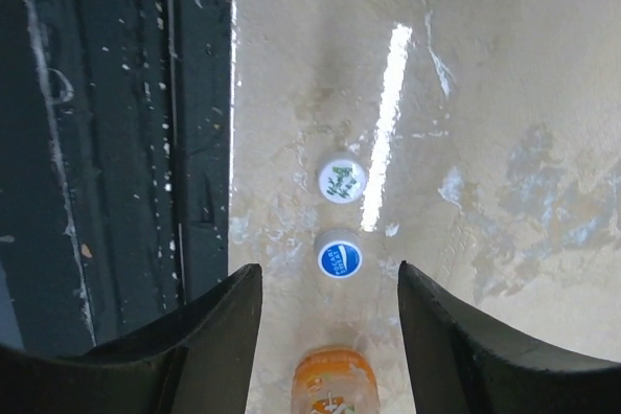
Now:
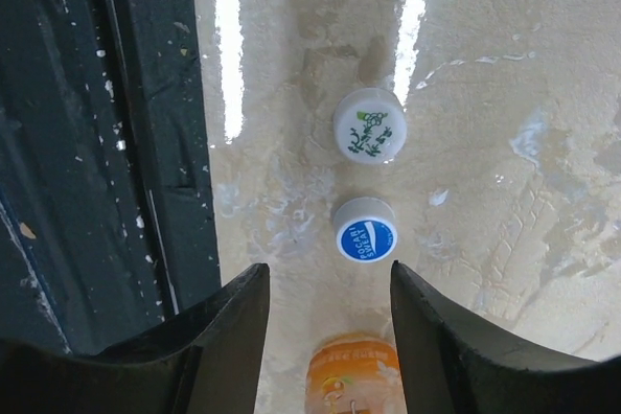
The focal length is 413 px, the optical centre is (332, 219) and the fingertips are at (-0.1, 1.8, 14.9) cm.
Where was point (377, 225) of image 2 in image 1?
[348, 248]
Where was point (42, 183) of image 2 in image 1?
[106, 214]
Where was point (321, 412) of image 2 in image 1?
[304, 401]
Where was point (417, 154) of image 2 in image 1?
[375, 197]
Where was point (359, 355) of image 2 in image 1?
[335, 359]
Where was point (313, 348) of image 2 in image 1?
[298, 359]
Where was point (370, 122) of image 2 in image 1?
[341, 174]
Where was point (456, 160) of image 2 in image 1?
[402, 202]
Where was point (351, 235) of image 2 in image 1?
[329, 256]
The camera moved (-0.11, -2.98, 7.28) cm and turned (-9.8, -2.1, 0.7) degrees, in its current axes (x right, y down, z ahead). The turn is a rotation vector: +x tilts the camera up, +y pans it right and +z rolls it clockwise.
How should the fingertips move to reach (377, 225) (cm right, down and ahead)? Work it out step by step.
Match in image 1: (348, 248)
Lens distortion: small
Corrected for the turn = (348, 248) rotated by (9.8, 2.1, -0.7) degrees = (363, 177)
Disparity in y = 177 - 225 = -48 px
Pixels from centre = 177 - 219 = -42 px
Depth = (focal length · move down - pixels from centre · move ahead) / disparity = (413 · (-2.98) - (-42) · 7.28) / (-48) = (-1230.74 - (-305.76)) / (-48) = -924.98 / (-48) = 19.3 cm
Right of the camera = (x - centre x) · depth / focal length = (377 - 332) · 19.3 / 413 = 2.1 cm
Down from the camera = (y - centre y) · depth / focal length = (225 - 219) · 19.3 / 413 = 0.3 cm
From the fingertips = (right, down, depth) - fingertips = (2.1, 0.3, 19.3) - (-0.1, 1.8, 14.9) = (2.2, -1.5, 4.4) cm
Between the fingers? no
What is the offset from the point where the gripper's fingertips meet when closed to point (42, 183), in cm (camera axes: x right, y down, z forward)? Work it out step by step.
Match in image 1: (106, 214)
Lens distortion: small
Corrected for the turn = (106, 214) rotated by (9.8, 2.1, -0.7) degrees = (121, 146)
Disparity in x = 121 - 42 = 79 px
Pixels from centre = 121 - 332 = -211 px
Depth = (focal length · move right - pixels from centre · move ahead) / disparity = (413 · (-0.11) - (-211) · 7.28) / 79 = (-45.43 - (-1536.08)) / 79 = 1490.65 / 79 = 18.9 cm
Right of the camera ≈ -13.5 cm
Down from the camera ≈ -1.7 cm
From the fingertips = (right, down, depth) - fingertips = (-13.5, -1.7, 18.9) - (-0.1, 1.8, 14.9) = (-13.4, -3.5, 4.0) cm
Between the fingers? no
